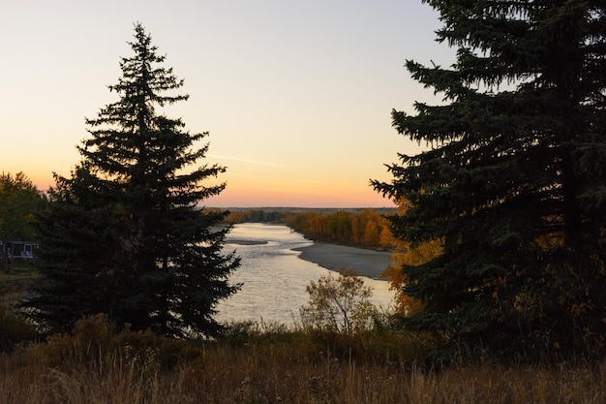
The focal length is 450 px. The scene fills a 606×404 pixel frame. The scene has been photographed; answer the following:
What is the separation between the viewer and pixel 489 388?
3.89m

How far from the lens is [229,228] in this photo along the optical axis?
16938 mm

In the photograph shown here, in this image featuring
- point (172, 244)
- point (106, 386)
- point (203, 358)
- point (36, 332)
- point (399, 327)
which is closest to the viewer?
point (106, 386)

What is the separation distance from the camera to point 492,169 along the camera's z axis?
6883mm

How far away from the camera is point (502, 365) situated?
6.12 m

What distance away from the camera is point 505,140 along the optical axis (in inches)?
289

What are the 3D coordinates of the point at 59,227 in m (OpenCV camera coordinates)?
(-7.98, 0.83, 14.71)

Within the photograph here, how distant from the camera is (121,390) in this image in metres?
3.67

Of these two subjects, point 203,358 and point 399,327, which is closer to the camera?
point 203,358

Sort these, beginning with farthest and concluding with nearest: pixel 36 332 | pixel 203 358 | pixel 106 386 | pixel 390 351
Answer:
1. pixel 36 332
2. pixel 390 351
3. pixel 203 358
4. pixel 106 386

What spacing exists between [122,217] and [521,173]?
13.4m

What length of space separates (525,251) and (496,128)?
2055 mm

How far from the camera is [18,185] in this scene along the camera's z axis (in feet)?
198

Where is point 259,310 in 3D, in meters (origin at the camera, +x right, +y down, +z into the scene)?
(-2.75, 6.92, 28.64)

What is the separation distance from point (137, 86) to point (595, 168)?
15.0 meters

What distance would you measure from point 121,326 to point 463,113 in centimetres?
1147

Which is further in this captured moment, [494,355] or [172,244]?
[172,244]

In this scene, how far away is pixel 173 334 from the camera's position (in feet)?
52.3

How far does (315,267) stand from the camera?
2382 inches

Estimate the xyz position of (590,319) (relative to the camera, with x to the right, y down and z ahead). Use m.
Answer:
(4.27, 1.74, 6.64)

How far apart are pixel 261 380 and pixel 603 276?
5405mm

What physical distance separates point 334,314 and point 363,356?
55.0 feet

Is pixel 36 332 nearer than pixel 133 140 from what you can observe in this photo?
Yes
